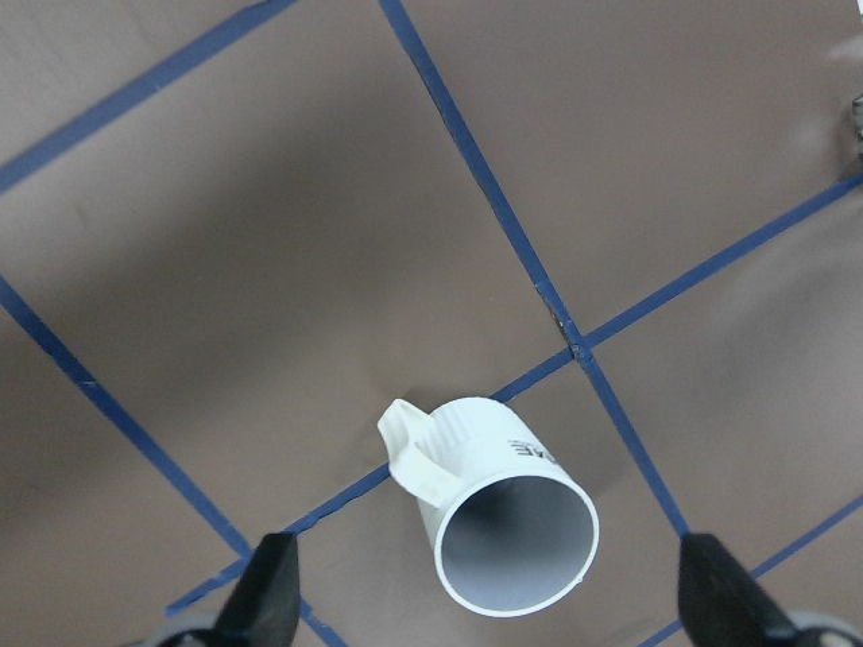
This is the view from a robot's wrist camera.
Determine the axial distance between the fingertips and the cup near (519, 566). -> 183 mm.
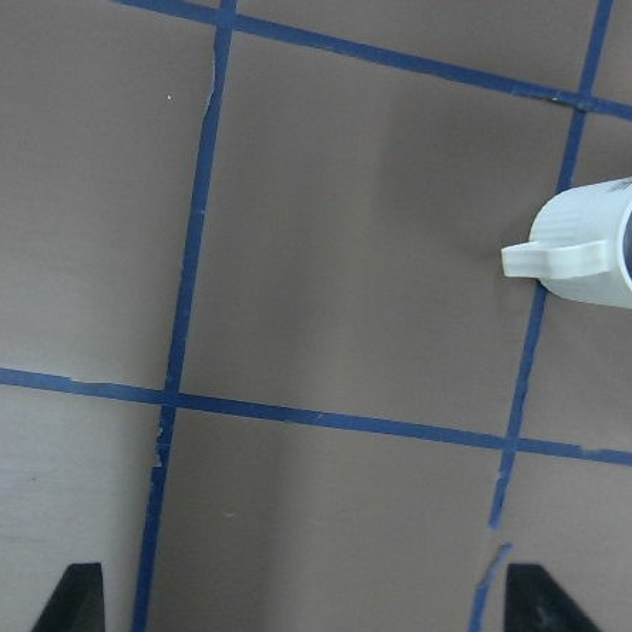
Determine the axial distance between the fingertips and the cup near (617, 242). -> 206 mm.
